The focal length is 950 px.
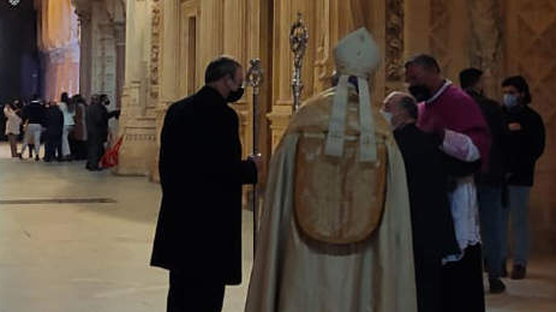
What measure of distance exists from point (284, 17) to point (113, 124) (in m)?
10.8

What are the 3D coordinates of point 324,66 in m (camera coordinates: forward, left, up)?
(10.12, -0.49, 0.95)

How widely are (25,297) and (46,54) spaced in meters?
32.8

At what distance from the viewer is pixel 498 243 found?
7.48 m

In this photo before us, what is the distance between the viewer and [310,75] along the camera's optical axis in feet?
35.2

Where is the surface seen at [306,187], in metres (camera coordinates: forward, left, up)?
(4.32, -0.13, -0.14)

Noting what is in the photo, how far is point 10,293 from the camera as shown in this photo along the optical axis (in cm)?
663

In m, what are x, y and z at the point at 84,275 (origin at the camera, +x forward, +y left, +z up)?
(7.43, 1.52, -0.94)

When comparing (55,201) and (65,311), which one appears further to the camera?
(55,201)

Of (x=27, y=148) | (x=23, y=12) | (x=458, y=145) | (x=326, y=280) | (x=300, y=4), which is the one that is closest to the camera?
(x=326, y=280)

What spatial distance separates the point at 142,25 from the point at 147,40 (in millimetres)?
326

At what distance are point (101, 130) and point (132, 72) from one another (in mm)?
1511

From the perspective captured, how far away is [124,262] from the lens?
813 centimetres

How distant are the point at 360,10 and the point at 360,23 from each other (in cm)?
13

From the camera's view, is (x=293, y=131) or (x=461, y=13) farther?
(x=461, y=13)

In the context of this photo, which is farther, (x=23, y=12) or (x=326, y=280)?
(x=23, y=12)

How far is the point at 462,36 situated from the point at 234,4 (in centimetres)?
544

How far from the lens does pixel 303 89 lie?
1089cm

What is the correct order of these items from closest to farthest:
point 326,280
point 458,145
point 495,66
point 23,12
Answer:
point 326,280
point 458,145
point 495,66
point 23,12

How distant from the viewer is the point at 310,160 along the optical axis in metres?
4.33

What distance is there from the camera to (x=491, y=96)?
9.40m

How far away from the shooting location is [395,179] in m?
4.38

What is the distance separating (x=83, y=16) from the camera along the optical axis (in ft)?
88.3
